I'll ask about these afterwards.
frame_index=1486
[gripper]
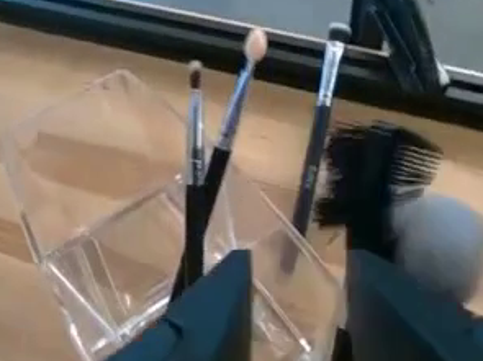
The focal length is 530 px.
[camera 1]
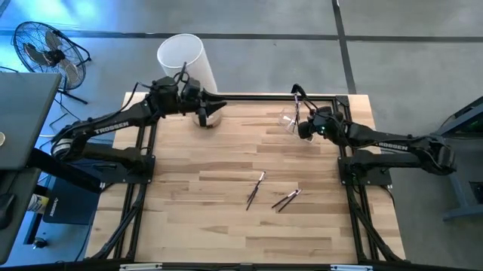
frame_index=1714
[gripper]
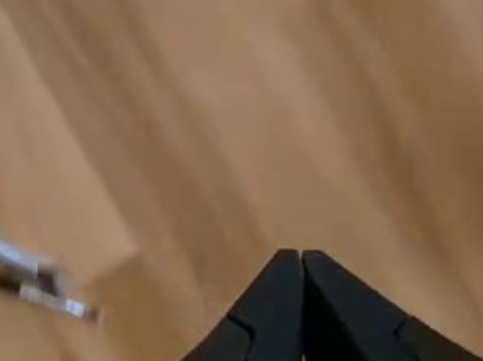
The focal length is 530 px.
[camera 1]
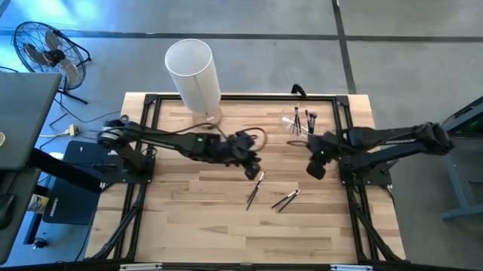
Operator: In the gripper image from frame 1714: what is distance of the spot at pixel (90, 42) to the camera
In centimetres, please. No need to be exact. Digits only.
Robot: 24
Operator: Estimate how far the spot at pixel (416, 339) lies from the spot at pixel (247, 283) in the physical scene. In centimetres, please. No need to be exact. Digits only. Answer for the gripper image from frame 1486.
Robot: 3
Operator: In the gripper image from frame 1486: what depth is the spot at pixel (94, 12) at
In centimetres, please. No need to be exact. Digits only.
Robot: 33
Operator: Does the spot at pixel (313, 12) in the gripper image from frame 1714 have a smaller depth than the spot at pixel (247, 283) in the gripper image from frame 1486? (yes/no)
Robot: No
